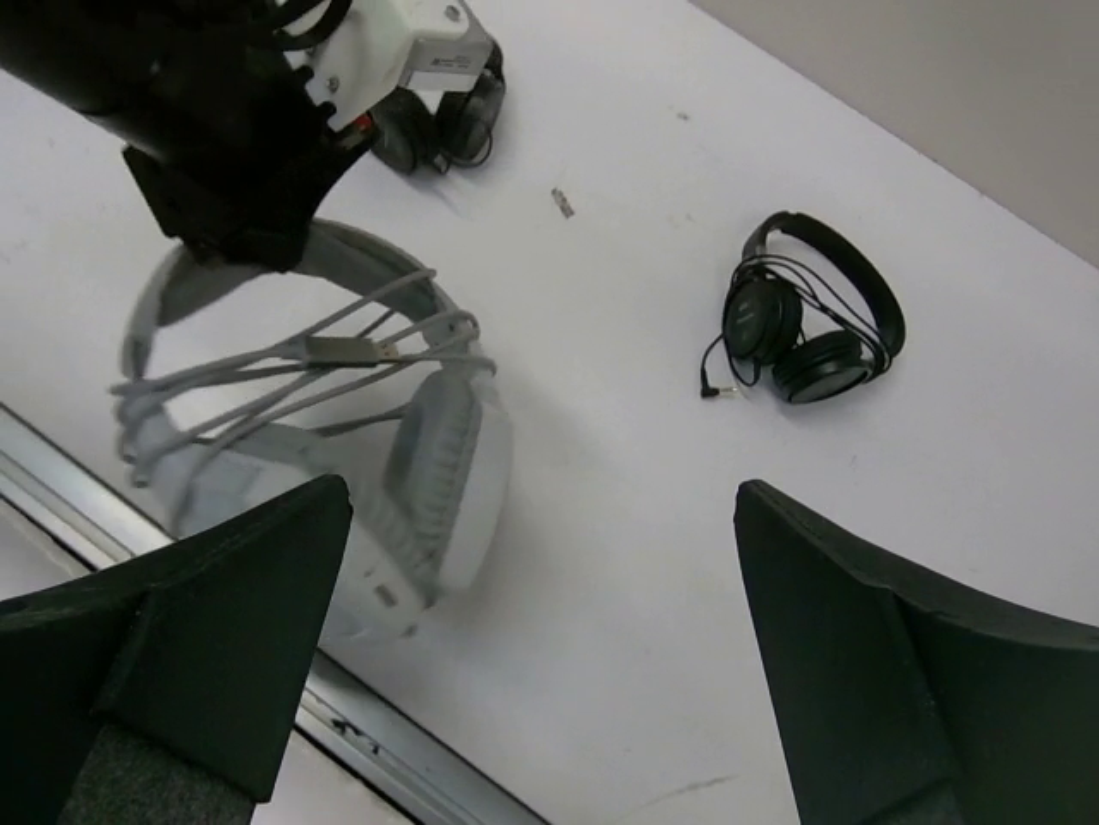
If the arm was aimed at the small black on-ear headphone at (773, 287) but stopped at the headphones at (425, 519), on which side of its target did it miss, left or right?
left

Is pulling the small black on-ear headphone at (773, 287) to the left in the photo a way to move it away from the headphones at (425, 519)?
no

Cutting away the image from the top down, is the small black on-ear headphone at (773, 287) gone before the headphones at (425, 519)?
yes

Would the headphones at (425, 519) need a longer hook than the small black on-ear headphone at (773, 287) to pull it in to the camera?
no

